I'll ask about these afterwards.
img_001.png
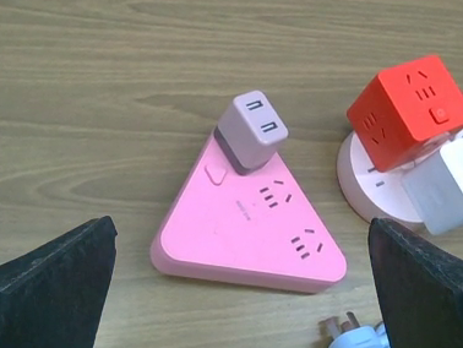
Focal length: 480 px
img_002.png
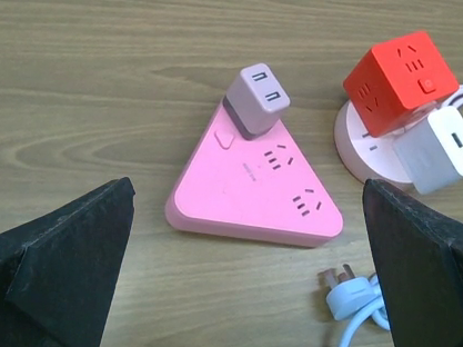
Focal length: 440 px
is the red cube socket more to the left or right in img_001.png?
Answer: right
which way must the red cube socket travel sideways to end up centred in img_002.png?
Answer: left
